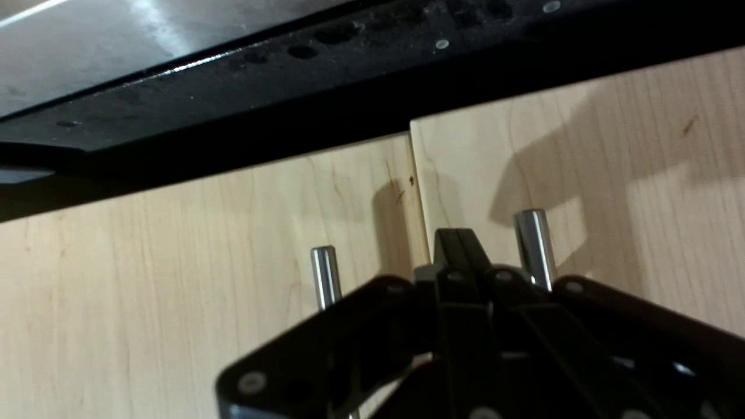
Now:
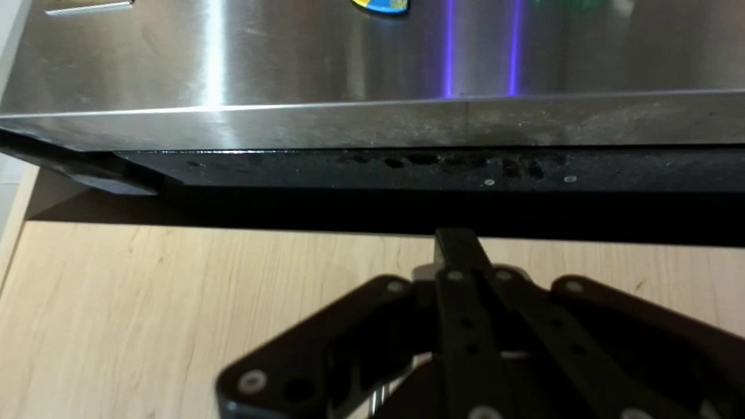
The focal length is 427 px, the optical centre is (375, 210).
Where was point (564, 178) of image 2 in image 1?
[543, 7]
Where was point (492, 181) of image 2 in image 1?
[446, 42]
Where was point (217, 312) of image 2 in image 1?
[140, 300]
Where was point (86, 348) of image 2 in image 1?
[18, 371]
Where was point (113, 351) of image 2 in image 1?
[46, 368]
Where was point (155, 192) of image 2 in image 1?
[51, 171]
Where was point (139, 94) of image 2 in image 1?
out of view
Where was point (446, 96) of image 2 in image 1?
out of view
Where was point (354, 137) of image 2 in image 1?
[213, 24]
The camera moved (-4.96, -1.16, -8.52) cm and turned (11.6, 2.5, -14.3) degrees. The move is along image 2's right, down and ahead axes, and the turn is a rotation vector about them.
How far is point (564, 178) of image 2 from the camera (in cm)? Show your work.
Match in image 1: (543, 7)
Lens distortion: small
Without the rotation = (543, 7) rotated by (-11.6, -2.5, 14.3) degrees = (544, 147)
Shift in y = 147 - 178 = -31 px
Pixels from centre = 147 - 210 = -63 px
Depth = (focal length * move down - pixels from centre * move ahead) / shift = (427 * (-1.16) - (-63) * (-8.52)) / (-31) = (-495.32 - 536.76) / (-31) = -1032.08 / (-31) = 33.3 cm
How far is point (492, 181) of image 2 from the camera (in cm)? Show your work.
Match in image 1: (446, 42)
Lens distortion: small
Without the rotation = (446, 42) rotated by (-11.6, -2.5, 14.3) degrees = (451, 154)
Shift in x = 451 - 492 = -41 px
Pixels from centre = 451 - 375 = 76 px
Depth = (focal length * move right - pixels from centre * move ahead) / shift = (427 * (-4.96) - 76 * (-8.52)) / (-41) = (-2117.92 - (-647.52)) / (-41) = -1470.4 / (-41) = 35.9 cm
